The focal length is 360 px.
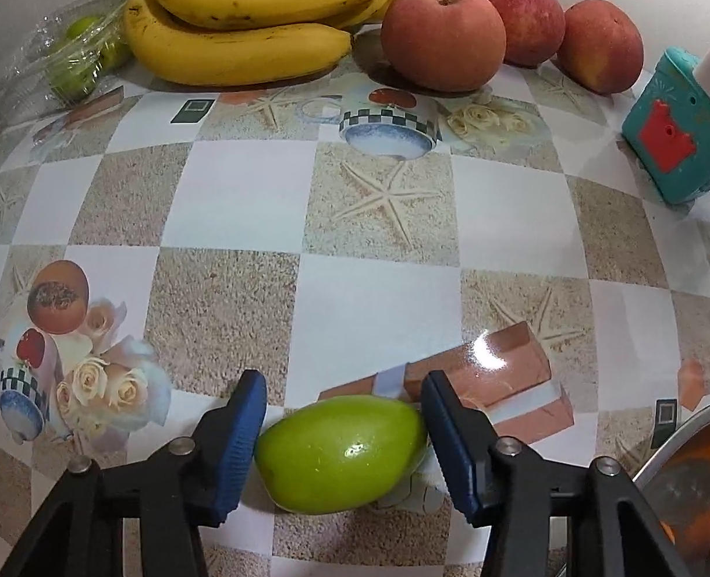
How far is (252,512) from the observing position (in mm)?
112

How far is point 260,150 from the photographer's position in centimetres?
16.5

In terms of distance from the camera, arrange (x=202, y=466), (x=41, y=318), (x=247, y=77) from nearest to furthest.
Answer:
(x=202, y=466) → (x=41, y=318) → (x=247, y=77)

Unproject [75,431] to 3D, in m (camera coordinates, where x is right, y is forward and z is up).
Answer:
(-0.128, 0.117, -0.066)

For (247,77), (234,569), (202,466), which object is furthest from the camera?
(247,77)

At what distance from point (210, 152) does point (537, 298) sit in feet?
0.56

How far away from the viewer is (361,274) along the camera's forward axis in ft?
0.47

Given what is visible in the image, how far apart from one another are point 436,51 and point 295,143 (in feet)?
0.29

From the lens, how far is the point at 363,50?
204mm

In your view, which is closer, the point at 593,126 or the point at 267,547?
the point at 267,547

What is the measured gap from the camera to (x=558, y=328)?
0.14m

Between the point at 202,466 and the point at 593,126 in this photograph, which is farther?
the point at 593,126

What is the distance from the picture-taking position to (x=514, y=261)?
147 millimetres

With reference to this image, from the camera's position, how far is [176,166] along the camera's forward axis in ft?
0.53

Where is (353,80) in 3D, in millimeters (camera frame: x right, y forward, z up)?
(0, 189, 125)

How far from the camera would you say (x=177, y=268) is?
5.65 inches

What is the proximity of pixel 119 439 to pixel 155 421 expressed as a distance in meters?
0.02

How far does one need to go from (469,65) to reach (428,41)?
0.085 feet

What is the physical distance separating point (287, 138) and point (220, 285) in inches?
3.23

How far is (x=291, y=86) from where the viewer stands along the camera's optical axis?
0.607 ft

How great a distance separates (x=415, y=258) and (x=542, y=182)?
87mm

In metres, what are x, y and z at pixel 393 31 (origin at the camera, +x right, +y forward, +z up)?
(0.022, 0.157, 0.140)
